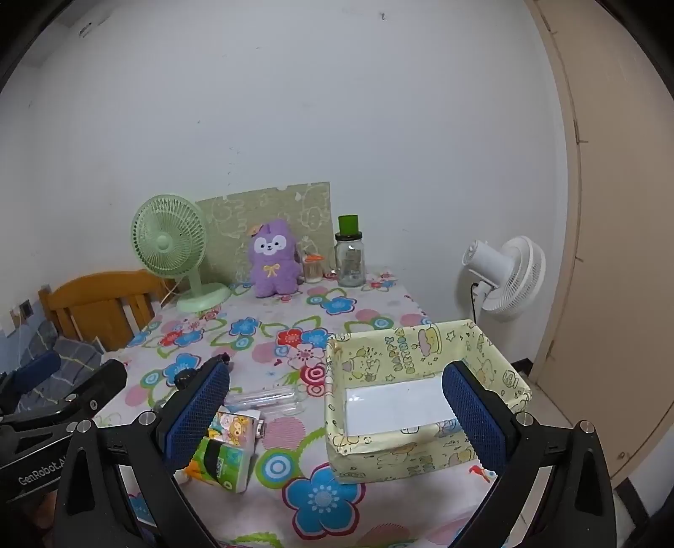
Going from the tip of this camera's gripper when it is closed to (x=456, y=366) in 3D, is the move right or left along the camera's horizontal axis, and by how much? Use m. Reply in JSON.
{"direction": "right", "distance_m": 0.051}

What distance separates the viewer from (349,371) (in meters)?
0.33

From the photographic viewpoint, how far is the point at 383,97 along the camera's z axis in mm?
628

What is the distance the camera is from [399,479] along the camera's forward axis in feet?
0.71

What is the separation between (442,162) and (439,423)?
802 mm

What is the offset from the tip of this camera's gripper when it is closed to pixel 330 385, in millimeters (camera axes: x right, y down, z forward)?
(-5, 57, 108)

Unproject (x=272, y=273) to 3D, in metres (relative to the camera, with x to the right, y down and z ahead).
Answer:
(-0.164, -0.041, 0.673)

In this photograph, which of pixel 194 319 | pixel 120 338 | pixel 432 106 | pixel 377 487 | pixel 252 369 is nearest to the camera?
pixel 377 487

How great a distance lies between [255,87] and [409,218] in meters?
0.65

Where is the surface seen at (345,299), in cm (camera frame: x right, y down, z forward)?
(2.6, 2.7, 63.6)

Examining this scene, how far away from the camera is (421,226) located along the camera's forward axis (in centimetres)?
80.3

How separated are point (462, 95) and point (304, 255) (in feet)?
2.59

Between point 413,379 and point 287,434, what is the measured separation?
18.6 centimetres

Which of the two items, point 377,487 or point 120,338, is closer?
point 377,487

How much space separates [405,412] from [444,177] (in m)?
0.74

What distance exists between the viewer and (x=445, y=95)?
0.63 metres

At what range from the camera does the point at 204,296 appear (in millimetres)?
675

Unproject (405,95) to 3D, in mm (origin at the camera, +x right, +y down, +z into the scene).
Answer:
(223, -607, 627)

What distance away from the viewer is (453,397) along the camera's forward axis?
0.313ft

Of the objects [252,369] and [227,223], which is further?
[227,223]

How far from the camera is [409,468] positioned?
0.656ft

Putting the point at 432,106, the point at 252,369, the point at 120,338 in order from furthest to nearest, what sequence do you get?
1. the point at 120,338
2. the point at 432,106
3. the point at 252,369

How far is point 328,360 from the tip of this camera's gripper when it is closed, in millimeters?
148

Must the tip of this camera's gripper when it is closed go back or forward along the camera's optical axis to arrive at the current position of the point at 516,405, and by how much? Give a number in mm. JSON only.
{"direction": "forward", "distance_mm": 47}

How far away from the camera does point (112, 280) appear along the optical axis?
2.332ft

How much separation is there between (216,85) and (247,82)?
102 millimetres

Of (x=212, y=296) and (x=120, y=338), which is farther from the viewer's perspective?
(x=120, y=338)
